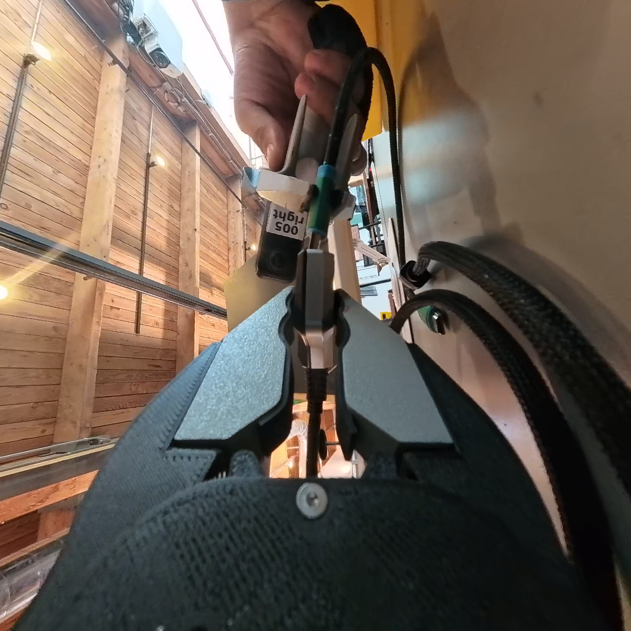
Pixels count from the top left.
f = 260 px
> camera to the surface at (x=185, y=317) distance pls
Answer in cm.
About 354cm.
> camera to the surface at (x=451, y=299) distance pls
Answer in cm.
About 11cm.
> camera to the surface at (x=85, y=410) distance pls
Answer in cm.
About 211cm.
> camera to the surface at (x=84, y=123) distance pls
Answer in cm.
About 276cm.
